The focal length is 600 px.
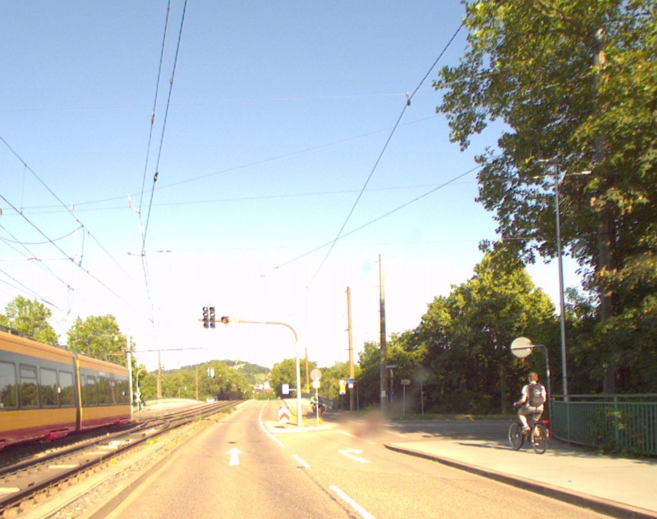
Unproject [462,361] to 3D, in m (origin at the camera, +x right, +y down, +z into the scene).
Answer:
(10.41, 8.29, 50.17)

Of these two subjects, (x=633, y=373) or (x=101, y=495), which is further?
(x=633, y=373)

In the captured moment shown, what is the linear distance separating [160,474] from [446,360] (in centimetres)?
3858

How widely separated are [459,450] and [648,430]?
3.95m

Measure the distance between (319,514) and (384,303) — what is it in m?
37.8

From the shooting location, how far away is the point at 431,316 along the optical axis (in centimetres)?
4973

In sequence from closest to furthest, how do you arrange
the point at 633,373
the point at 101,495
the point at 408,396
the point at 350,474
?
the point at 101,495, the point at 350,474, the point at 633,373, the point at 408,396

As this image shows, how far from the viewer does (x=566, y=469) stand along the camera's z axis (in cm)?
1126

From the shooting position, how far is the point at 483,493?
932 cm

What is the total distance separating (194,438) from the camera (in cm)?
2260

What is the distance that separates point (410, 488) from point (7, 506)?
6.34 meters

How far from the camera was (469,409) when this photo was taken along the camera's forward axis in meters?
46.8

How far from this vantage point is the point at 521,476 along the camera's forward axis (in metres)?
10.3

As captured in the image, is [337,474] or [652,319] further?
[652,319]

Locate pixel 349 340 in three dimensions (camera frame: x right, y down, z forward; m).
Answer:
(1.69, 7.56, 57.15)

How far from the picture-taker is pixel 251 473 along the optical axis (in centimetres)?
1159

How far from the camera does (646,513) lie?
24.0 ft

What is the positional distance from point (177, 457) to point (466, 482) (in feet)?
25.4

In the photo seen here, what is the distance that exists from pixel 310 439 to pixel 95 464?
10.9 m

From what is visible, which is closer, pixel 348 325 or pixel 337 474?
pixel 337 474

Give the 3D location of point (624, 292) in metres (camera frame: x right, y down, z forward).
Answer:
(7.86, 1.09, 18.34)

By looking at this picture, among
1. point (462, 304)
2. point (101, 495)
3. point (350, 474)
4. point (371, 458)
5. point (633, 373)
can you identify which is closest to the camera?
point (101, 495)

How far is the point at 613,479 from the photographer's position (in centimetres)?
984
